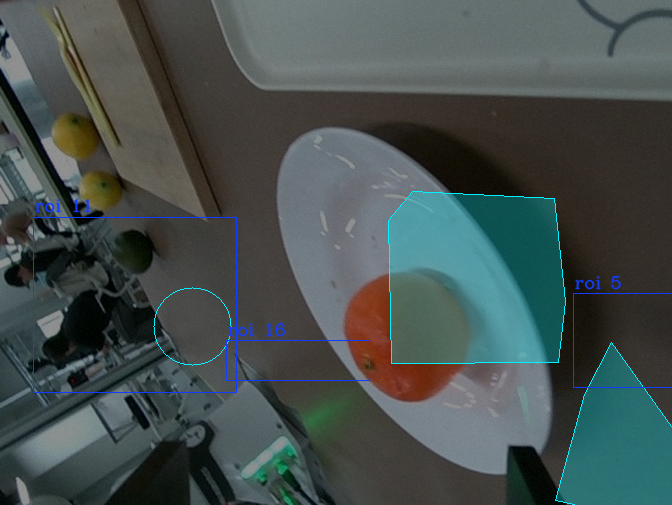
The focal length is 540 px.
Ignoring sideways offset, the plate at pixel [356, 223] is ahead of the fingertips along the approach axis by one hundred eighty-eight millimetres.
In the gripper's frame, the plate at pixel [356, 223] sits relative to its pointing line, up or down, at sixty-two millimetres up.
